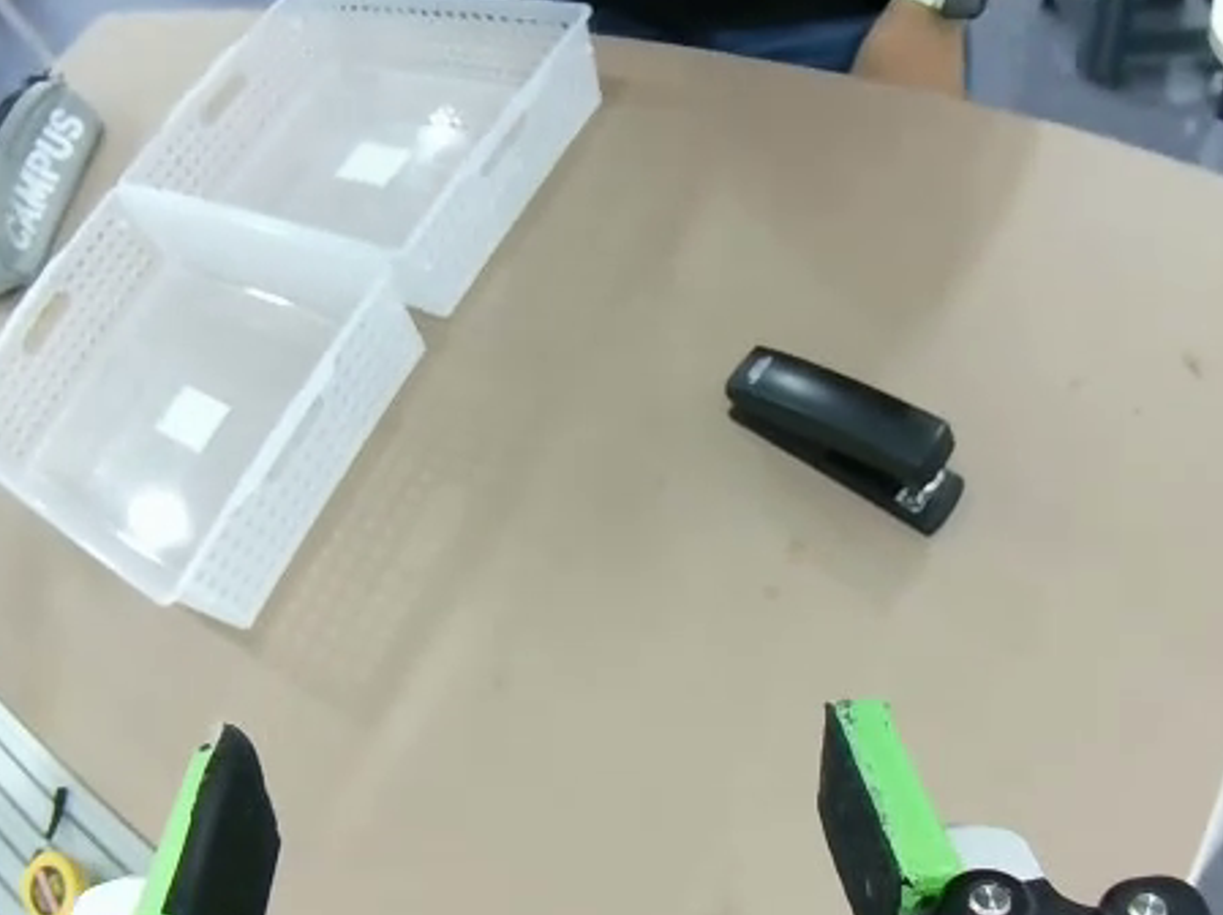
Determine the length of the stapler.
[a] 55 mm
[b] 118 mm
b
